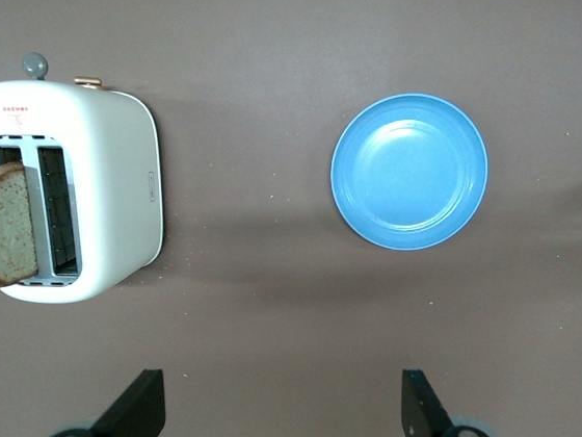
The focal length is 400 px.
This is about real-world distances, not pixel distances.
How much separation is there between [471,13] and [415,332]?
43.0cm

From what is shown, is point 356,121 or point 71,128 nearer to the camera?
point 71,128

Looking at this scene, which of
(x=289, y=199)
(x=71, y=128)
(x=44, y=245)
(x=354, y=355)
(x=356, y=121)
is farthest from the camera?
(x=354, y=355)

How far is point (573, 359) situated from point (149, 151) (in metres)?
0.66

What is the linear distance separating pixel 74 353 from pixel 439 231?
565mm

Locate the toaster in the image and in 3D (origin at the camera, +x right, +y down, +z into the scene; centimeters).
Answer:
[104,194], at (-18.5, -2.4, 40.9)

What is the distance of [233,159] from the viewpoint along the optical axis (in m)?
0.54

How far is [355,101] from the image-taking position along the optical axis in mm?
518

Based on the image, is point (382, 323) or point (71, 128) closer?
point (71, 128)

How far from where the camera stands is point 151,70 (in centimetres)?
52.9

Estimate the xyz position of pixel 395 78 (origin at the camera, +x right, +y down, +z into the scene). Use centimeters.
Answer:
(13.3, -17.8, 50.9)

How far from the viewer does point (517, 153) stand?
516mm

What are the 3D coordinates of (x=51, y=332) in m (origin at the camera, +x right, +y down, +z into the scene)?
(-0.359, 0.171, 0.614)

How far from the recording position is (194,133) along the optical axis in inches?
21.30

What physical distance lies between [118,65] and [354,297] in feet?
1.45

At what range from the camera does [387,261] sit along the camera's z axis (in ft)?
1.82

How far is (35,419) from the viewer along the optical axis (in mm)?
646

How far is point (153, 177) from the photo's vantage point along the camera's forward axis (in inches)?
20.43
